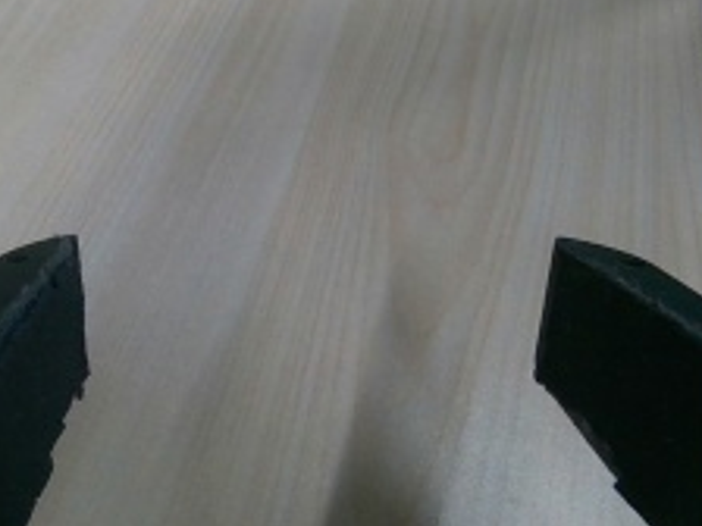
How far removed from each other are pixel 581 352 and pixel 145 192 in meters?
0.105

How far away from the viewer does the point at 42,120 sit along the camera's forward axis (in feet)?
0.539

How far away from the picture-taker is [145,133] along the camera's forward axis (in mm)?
168

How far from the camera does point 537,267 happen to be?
165 mm

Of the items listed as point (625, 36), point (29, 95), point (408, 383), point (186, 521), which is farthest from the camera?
point (625, 36)

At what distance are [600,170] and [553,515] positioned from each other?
0.298 feet

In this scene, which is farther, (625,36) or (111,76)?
(625,36)

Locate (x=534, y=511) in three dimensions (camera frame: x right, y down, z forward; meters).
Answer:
(0.033, 0.046, 0.134)

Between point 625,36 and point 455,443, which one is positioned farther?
point 625,36

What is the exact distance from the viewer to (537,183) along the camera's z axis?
17.9 cm

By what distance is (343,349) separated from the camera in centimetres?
14.5

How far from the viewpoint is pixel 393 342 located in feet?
0.485

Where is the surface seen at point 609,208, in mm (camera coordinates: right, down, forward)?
(63, -14, 178)

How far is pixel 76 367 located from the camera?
0.300 feet

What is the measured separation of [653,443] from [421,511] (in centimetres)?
5.7

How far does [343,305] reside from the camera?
151 millimetres

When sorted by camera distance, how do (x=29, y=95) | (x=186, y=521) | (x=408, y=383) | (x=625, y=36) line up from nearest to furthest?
(x=186, y=521)
(x=408, y=383)
(x=29, y=95)
(x=625, y=36)

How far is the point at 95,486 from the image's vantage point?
4.77 inches

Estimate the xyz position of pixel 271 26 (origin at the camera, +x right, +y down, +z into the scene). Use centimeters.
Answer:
(-2.4, -7.0, 19.6)

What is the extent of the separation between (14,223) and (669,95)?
181 mm

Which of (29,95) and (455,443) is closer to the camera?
(455,443)

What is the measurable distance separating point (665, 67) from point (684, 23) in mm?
24
